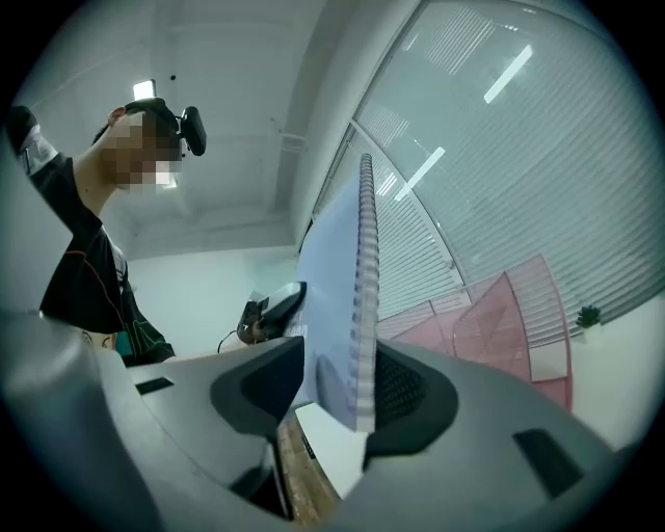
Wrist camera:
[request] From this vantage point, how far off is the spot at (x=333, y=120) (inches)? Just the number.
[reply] 46.1
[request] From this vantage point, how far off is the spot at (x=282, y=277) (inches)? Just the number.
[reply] 92.3
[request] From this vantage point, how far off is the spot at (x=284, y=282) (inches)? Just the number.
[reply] 91.2
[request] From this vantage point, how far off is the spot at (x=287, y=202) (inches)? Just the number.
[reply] 112.8
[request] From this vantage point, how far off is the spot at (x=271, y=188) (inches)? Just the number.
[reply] 95.1
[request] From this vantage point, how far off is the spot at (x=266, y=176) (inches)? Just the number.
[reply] 86.6
